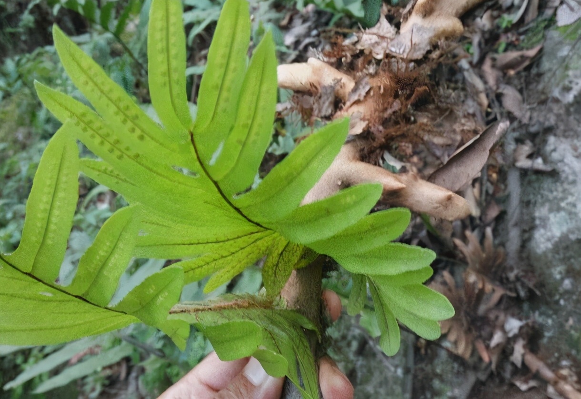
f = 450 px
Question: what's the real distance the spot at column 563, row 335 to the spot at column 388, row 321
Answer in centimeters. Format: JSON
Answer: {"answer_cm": 33.0}

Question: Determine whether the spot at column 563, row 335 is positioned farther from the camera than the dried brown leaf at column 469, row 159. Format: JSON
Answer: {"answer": true}

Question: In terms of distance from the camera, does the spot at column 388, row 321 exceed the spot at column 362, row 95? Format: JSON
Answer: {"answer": false}

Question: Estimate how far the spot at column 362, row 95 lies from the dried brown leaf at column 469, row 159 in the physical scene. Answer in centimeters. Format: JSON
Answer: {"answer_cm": 10.3}

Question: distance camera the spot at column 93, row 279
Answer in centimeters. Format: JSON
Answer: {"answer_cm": 23.9}

